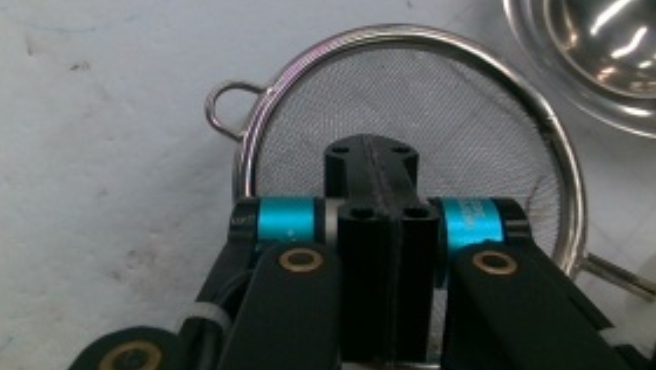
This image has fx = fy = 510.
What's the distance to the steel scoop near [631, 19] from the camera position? It's about 0.134 metres away.
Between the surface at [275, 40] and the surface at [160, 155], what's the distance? Close to 0.044 metres.
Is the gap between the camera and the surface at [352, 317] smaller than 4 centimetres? Nope.
